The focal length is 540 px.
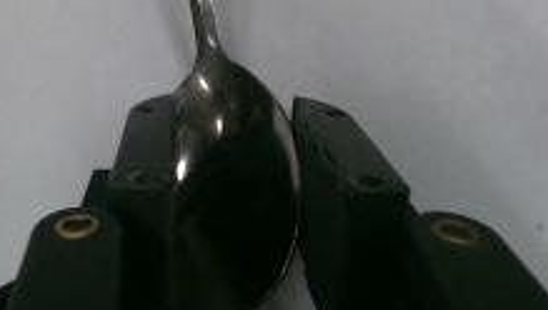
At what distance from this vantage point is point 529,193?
0.119 metres

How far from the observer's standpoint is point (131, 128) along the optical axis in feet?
0.279

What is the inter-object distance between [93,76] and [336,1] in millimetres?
58

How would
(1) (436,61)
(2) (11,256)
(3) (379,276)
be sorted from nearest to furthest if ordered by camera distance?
(3) (379,276) < (2) (11,256) < (1) (436,61)

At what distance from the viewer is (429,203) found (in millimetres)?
116

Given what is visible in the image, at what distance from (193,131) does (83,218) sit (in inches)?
1.08

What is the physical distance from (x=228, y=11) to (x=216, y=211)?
54 millimetres

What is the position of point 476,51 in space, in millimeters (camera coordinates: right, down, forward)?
(44, -23, 126)

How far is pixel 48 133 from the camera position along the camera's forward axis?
0.110 metres

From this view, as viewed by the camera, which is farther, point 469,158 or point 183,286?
point 469,158

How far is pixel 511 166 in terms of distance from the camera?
0.120m

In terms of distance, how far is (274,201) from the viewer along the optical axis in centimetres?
9.0

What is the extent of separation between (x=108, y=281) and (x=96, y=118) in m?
0.061

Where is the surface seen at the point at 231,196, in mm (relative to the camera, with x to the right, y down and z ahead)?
(-7, 7, 89)

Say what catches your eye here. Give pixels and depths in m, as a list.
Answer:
- metal spoon (226,176): 0.088 m

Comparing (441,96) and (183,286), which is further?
(441,96)

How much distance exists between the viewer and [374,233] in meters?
0.076

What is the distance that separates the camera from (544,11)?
131 millimetres
